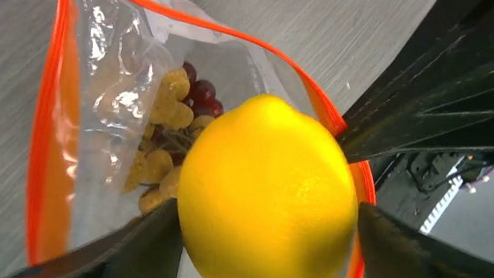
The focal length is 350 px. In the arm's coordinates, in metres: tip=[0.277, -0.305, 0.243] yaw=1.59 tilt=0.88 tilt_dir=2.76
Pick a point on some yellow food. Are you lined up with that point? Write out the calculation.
Yellow food: at (267, 198)
Where the gripper would land if lowered straight down: (271, 205)
Error right in the picture ≈ -0.013 m
Error up in the picture ≈ 0.009 m
Picture right, in the arm's axes = (cos(yaw), sin(yaw)) = (cos(1.59), sin(1.59)) = (-0.019, 1.000)
Picture up, in the arm's axes = (-sin(yaw), cos(yaw)) = (-1.000, -0.019)
Move = error right × picture right + error up × picture up = -0.013 × (-0.019, 1.000) + 0.009 × (-1.000, -0.019) = (-0.009, -0.013) m
Goal = tip + move = (0.277, -0.305) + (-0.009, -0.013) = (0.268, -0.318) m
Length of the move = √((-0.009)² + (-0.013)²) = 0.016 m
Lined up (within 0.02 m)? 0.016 < 0.02, so yes
